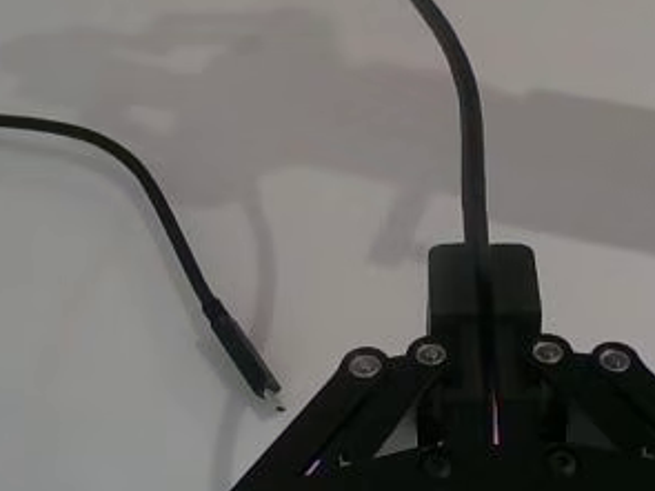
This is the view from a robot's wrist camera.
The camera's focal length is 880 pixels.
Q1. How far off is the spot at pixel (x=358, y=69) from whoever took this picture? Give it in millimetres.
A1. 360

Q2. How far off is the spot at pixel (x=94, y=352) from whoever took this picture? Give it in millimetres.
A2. 299

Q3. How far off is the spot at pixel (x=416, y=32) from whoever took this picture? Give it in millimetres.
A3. 371

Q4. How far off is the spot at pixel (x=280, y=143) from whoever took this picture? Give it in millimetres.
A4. 341

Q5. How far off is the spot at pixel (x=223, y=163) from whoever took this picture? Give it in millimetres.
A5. 337

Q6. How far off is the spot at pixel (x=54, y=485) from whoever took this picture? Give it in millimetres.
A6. 276

